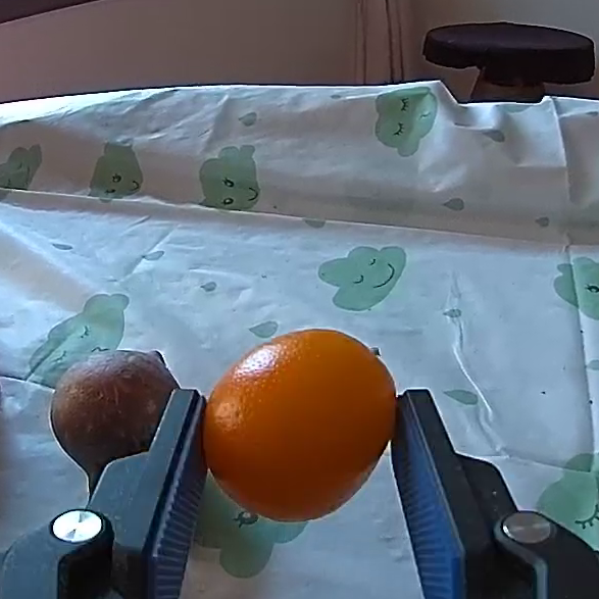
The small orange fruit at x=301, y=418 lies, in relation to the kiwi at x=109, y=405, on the right side of it in the image.
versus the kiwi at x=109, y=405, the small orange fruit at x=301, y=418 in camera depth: closer
